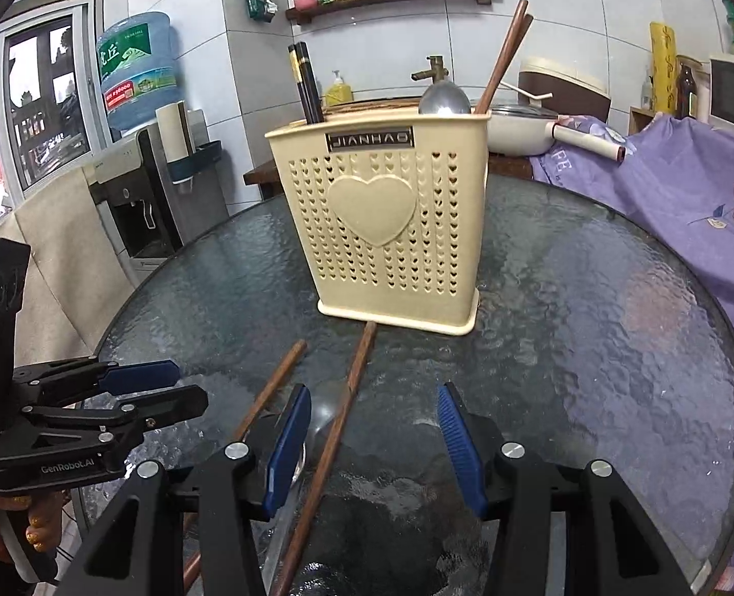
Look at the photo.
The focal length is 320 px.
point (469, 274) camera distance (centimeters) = 20
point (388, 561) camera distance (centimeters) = 11
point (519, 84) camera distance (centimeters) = 74
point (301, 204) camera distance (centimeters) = 21
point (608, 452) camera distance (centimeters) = 13
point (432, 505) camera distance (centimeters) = 14
